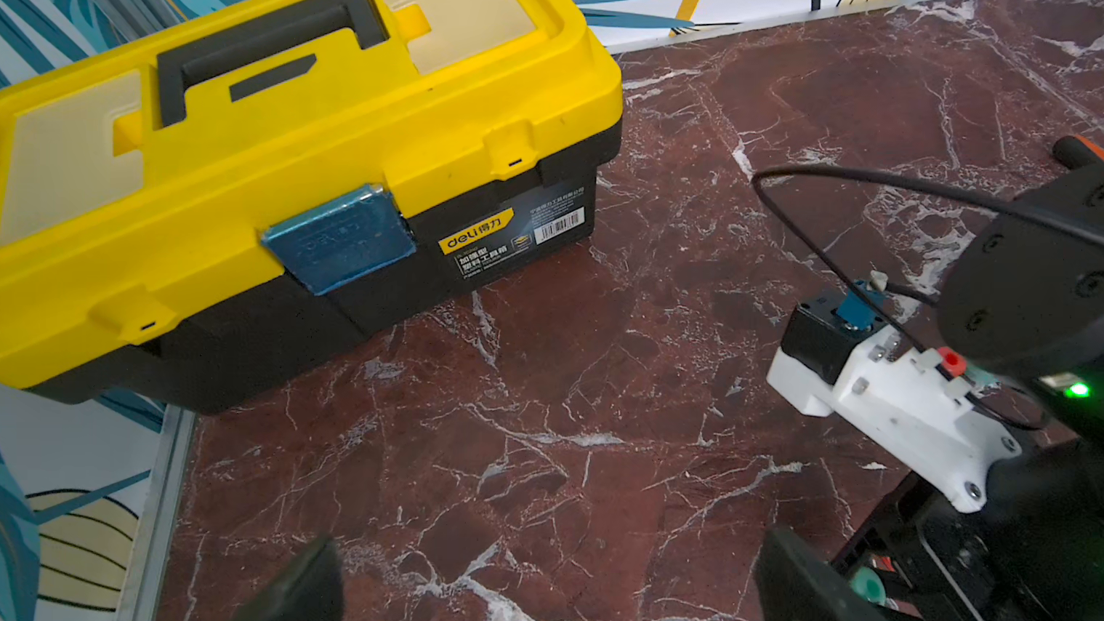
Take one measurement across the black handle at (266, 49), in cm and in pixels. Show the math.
Actual span: about 12.6 cm
Edges: (158, 92), (373, 8)
Apparent span = sqrt((373 - 158)^2 + (92 - 8)^2) = 231 px
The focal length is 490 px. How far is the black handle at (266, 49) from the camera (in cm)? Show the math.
Depth = focal length * actual span / apparent span = 490 * 12.6 / 231 = 26.7 cm
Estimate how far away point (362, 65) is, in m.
0.27
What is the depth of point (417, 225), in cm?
28.2
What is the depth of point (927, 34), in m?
0.49
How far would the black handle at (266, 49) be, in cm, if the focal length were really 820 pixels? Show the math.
Depth = focal length * actual span / apparent span = 820 * 12.6 / 231 = 44.7 cm
